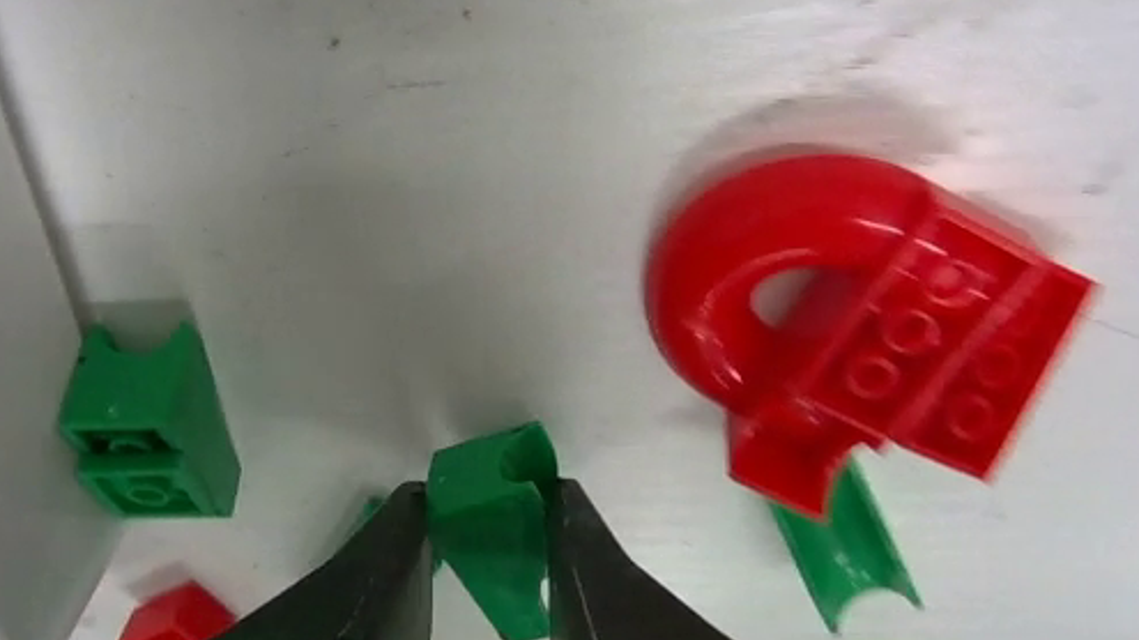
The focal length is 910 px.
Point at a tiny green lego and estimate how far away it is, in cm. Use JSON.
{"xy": [143, 422], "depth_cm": 12.9}
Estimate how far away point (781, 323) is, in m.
0.135
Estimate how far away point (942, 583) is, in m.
0.174
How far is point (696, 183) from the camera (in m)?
0.128
